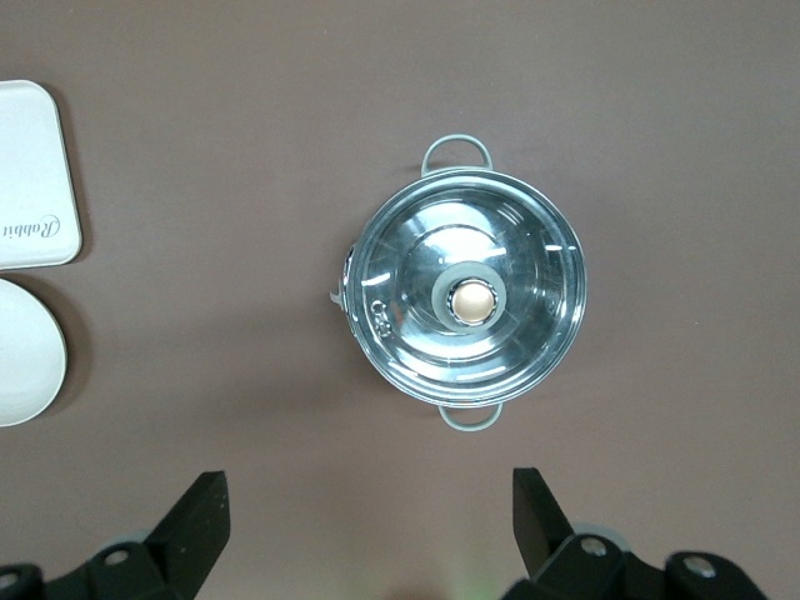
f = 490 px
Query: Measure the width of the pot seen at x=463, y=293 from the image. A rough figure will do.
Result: 0.24 m
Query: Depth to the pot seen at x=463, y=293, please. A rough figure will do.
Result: 0.43 m
